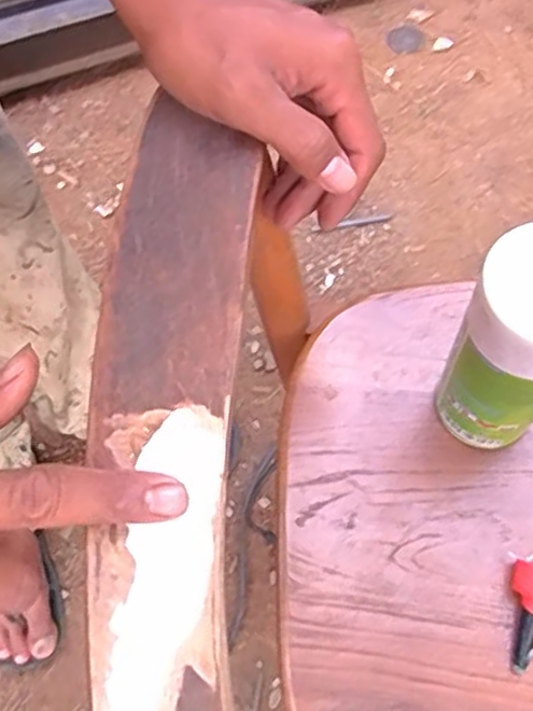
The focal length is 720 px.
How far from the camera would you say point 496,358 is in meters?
0.356

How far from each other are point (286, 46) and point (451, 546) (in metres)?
0.322

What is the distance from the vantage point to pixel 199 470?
26.0 cm

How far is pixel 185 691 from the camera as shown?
236mm

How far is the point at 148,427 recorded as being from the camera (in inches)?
10.65

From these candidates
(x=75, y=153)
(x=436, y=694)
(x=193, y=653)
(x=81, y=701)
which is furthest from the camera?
(x=75, y=153)

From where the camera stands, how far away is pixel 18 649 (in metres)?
0.872

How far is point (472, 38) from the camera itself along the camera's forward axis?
4.268 feet

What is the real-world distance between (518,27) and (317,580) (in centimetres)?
120.5

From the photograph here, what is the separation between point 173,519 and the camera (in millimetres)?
255

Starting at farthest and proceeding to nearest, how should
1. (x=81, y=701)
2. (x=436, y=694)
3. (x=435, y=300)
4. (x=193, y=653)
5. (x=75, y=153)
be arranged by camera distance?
(x=75, y=153) → (x=81, y=701) → (x=435, y=300) → (x=436, y=694) → (x=193, y=653)

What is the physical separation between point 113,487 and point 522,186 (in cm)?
102.7

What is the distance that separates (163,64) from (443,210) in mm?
886

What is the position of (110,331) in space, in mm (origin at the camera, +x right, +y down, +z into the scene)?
(-62, -10, 289)

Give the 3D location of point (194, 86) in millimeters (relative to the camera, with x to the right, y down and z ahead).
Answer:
(-30, -114, 300)

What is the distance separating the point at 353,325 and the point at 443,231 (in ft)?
2.095

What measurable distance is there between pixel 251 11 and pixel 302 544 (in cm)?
31.5

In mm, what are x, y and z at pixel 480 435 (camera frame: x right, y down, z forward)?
(137, 51, 463)

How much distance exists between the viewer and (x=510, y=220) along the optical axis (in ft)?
3.582

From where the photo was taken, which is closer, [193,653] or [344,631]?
[193,653]

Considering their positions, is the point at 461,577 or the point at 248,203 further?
the point at 461,577

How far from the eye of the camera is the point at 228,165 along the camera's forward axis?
12.20 inches

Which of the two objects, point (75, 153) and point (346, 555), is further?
point (75, 153)
